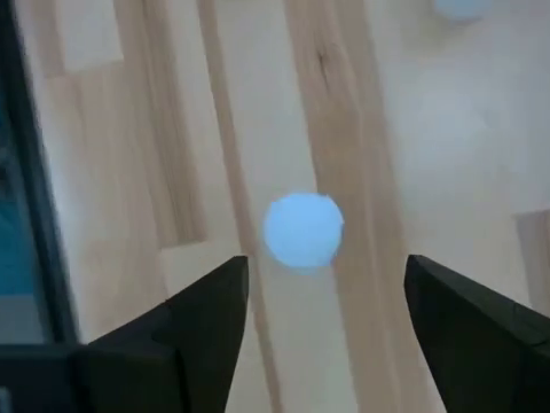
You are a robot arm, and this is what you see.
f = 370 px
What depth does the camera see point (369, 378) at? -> About 184 millimetres from the camera.
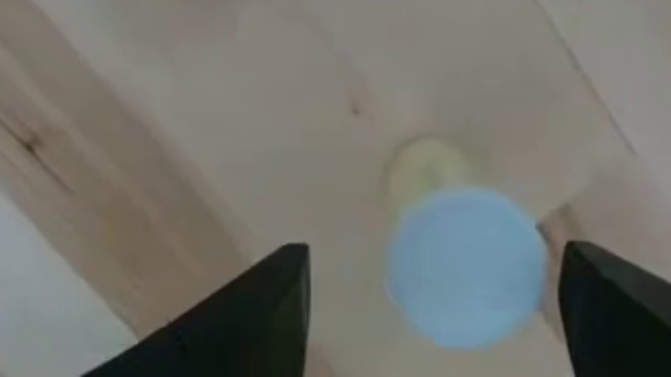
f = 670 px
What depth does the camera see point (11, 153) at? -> About 172 millimetres from the camera.
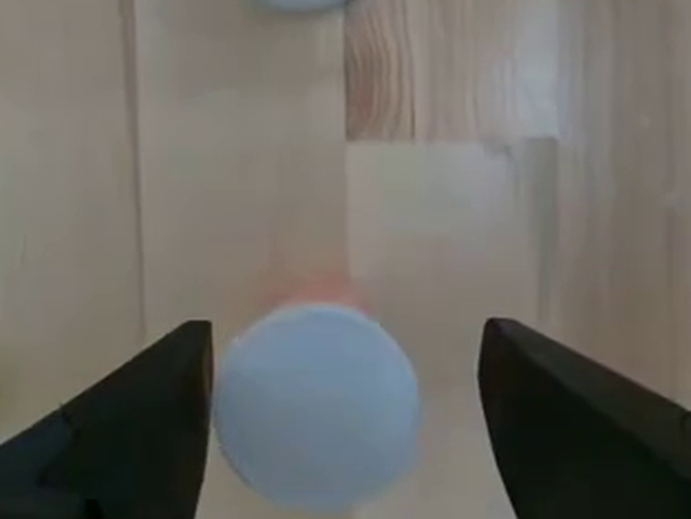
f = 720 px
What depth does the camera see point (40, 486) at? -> About 58 millimetres from the camera.
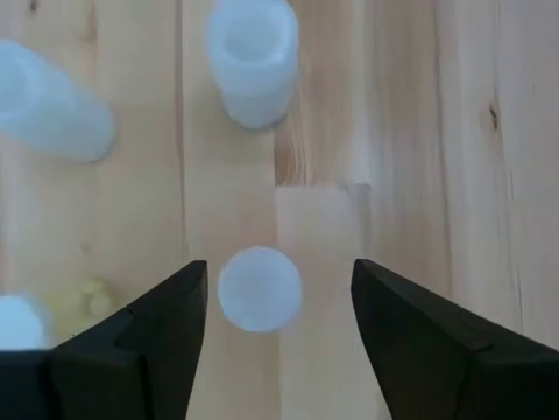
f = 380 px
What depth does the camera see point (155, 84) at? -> About 183 millimetres from the camera.
